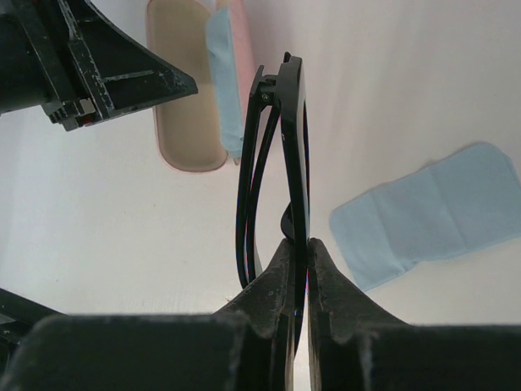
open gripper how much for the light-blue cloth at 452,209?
around 6.6 centimeters
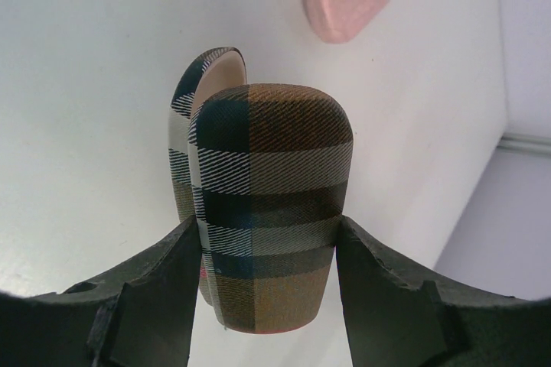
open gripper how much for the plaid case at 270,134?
around 5.5 centimeters
